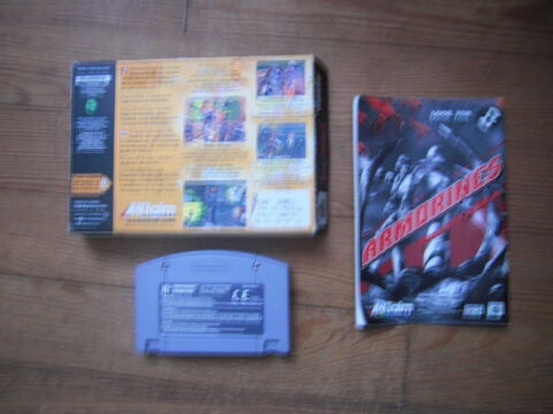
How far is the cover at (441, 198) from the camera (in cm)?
34.1
